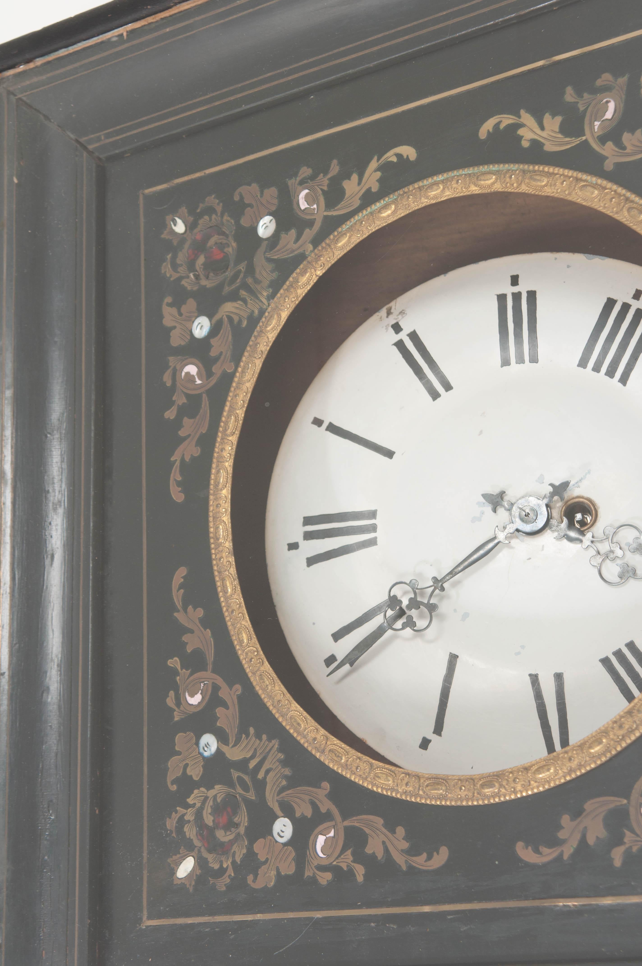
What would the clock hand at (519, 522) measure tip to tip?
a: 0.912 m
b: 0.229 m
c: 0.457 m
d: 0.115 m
d
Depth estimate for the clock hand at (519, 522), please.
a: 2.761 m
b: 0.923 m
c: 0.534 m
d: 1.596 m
c
